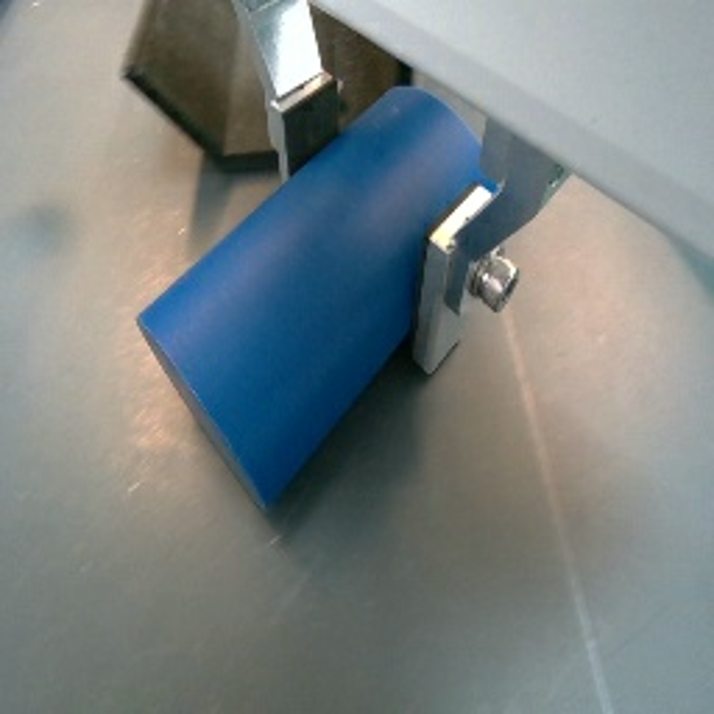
Q1. I want to know how far the surface at 416,193 is from the camera. (Unit: centimeters) Number only.
A1. 13.8

Q2. dist the surface at 302,146 to the surface at 416,193 (centimeters)? Number only.
A2. 4.4

Q3. Checking: how far is the surface at 344,637 from the surface at 110,503 (centimeters)? Number only.
A3. 7.2

